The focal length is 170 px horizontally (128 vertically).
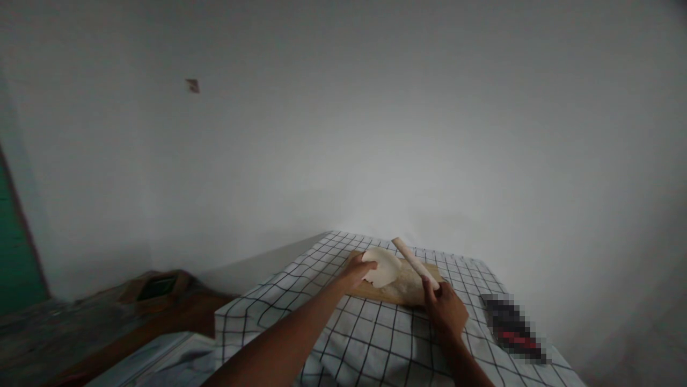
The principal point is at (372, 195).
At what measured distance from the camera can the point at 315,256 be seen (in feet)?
1.842

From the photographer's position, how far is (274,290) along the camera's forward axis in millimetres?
400

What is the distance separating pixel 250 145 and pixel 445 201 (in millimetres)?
907

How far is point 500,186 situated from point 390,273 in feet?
1.853

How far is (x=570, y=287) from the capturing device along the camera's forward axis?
1.749 ft

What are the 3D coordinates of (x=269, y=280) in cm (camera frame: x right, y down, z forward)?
(-26.8, 29.5, 44.2)

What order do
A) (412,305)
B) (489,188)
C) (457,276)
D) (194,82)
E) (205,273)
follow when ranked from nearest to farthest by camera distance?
(412,305) < (457,276) < (489,188) < (194,82) < (205,273)

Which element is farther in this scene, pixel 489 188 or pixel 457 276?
pixel 489 188

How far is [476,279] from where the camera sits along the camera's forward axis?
56.4 centimetres

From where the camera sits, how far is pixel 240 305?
360 mm

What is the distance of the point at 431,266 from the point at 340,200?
0.478 metres

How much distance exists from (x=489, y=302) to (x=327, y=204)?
66.8cm

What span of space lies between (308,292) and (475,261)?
0.626 meters

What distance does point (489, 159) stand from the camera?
62.8 centimetres

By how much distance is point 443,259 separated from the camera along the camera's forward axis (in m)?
0.655

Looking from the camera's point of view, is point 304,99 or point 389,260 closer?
point 389,260

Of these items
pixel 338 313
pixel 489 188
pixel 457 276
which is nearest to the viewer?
pixel 338 313

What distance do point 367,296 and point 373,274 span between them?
64mm

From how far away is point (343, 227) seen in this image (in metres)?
0.768

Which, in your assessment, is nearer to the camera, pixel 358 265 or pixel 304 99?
pixel 358 265

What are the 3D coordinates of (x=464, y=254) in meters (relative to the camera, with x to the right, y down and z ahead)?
(0.381, 0.328, 0.703)

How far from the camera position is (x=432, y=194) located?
68.3 centimetres

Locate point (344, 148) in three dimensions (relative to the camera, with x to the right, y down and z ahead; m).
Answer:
(-0.111, -0.245, 0.685)
